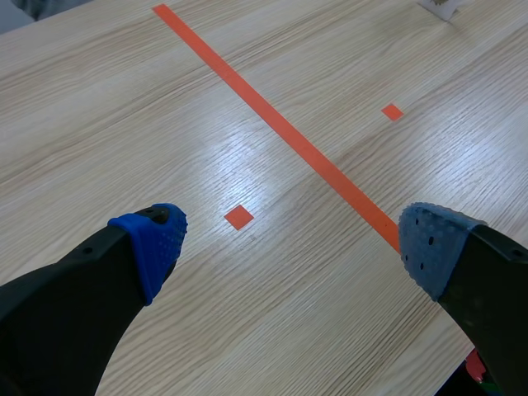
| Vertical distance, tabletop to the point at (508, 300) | 201 millimetres. |
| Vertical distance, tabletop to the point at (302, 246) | 0 millimetres. |
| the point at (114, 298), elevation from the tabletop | 189 millimetres. |
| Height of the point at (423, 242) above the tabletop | 181 millimetres. |
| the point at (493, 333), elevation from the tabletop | 193 millimetres. |
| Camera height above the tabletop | 277 millimetres. |
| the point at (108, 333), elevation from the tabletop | 187 millimetres. |
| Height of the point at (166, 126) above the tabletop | 0 millimetres. |
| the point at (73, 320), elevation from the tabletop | 201 millimetres. |
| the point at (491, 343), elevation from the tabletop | 191 millimetres. |
